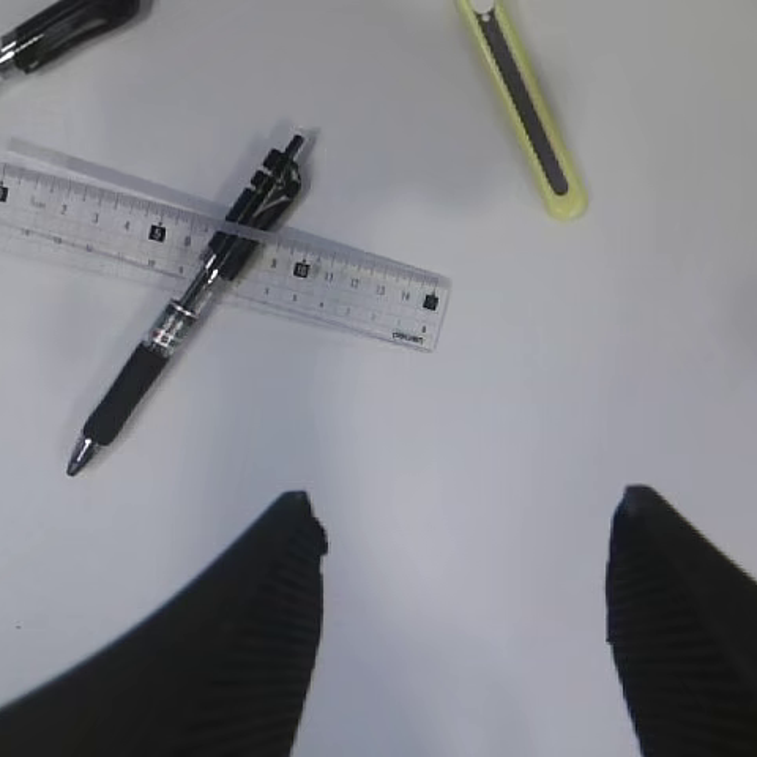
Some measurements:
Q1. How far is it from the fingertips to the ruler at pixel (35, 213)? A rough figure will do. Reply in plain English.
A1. Distance from the fingertips to the ruler: 21cm.

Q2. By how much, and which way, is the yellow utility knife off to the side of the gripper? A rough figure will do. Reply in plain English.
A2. To line the gripper up with the yellow utility knife, it needs to move 5cm right.

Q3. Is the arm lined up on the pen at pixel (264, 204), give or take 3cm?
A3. No

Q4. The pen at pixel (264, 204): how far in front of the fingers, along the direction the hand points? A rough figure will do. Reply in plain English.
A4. The gripper's remaining advance to be level with the pen at pixel (264, 204) is 18cm.

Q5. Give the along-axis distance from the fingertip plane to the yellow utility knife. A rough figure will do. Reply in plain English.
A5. For the fingertips to be even with the yellow utility knife, the arm must advance 19cm.

